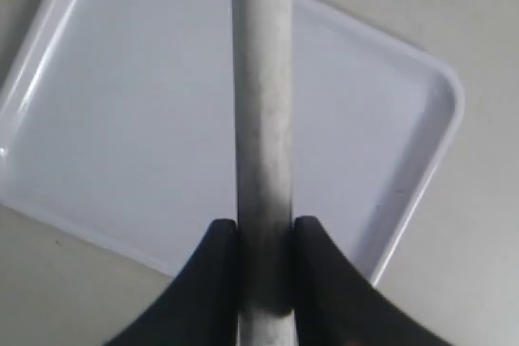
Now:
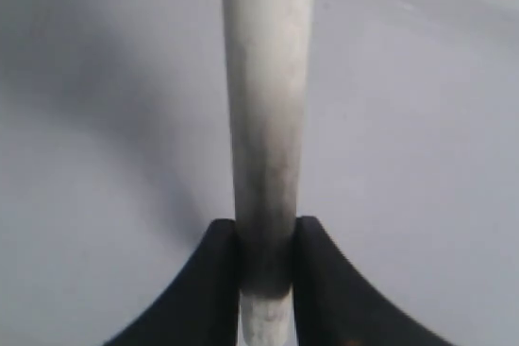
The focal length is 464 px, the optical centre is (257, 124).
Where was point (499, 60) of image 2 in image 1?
[343, 49]
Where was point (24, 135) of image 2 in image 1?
[88, 64]
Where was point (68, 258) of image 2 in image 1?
[100, 143]
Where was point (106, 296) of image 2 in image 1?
[120, 170]
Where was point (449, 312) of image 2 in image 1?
[315, 183]
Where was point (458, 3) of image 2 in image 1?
[326, 20]
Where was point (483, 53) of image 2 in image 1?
[336, 45]
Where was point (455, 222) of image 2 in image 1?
[320, 132]
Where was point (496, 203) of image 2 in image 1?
[340, 123]
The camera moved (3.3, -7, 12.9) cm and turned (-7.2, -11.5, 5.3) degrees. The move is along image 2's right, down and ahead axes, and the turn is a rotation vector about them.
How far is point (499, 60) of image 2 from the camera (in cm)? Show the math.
In image 1: (343, 49)
Lens distortion: small
Corrected for the turn = (343, 49) rotated by (7.2, 11.5, -5.3) degrees = (438, -32)
Shift in y = -32 - 60 = -92 px
Pixels from centre = -32 - 124 = -156 px
Depth = (focal length * move down - pixels from centre * move ahead) / shift = (464 * (-7) - (-156) * 12.9) / (-92) = (-3248 - (-2012.4)) / (-92) = -1235.6 / (-92) = 13.4 cm
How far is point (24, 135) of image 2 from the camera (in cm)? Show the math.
In image 1: (88, 64)
Lens distortion: small
Corrected for the turn = (88, 64) rotated by (7.2, 11.5, -5.3) degrees = (178, 19)
Shift in x = 178 - 24 = 154 px
Pixels from centre = 178 - 257 = -79 px
Depth = (focal length * move right - pixels from centre * move ahead) / shift = (464 * 3.3 - (-79) * 12.9) / 154 = (1531.2 - (-1019.1)) / 154 = 2550.3 / 154 = 16.6 cm
